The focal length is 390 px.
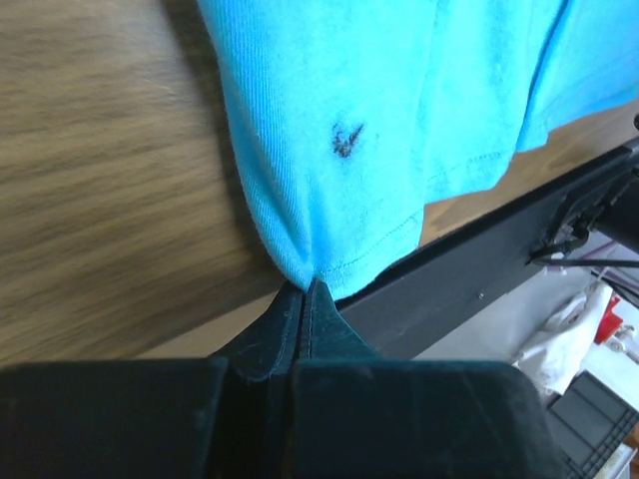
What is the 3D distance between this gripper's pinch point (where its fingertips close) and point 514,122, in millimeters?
112

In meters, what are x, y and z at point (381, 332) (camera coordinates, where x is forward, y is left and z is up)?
(0.246, -0.037, -0.055)

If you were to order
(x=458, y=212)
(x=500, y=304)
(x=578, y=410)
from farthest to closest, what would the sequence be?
(x=578, y=410), (x=500, y=304), (x=458, y=212)

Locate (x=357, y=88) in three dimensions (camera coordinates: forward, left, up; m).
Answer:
(0.111, -0.010, 0.045)

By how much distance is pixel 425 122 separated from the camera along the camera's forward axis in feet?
0.46

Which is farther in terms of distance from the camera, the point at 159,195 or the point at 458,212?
the point at 458,212

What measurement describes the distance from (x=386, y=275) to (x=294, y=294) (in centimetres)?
9.6

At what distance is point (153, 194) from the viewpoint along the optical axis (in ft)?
0.31

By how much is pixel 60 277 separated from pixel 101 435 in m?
0.08

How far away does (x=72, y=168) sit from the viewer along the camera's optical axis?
0.08m

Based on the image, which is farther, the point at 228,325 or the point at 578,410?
the point at 578,410

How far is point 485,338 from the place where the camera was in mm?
476

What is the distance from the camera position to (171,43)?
7.6cm

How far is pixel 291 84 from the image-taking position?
0.10 m

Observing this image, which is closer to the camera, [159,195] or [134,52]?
[134,52]

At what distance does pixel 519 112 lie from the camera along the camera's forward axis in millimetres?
162

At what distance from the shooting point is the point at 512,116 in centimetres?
16.2

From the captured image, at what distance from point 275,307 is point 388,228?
0.06 metres

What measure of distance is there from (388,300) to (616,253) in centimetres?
32.3

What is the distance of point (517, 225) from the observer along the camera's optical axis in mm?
278

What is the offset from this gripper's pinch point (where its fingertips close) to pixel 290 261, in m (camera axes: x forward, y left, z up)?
(-0.022, 0.005, 0.011)

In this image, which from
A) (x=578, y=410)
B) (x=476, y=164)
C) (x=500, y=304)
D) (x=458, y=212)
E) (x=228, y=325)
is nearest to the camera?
(x=228, y=325)

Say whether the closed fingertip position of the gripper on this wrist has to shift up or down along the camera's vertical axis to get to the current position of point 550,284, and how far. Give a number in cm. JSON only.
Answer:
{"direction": "down", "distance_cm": 3.7}

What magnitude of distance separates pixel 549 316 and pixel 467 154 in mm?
662

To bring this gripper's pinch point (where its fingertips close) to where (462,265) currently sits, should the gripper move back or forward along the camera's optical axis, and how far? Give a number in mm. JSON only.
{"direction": "forward", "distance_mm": 110}

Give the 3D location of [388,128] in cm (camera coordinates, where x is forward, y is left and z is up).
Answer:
(12.7, -2.2, 3.8)

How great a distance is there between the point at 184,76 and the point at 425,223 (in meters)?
0.14
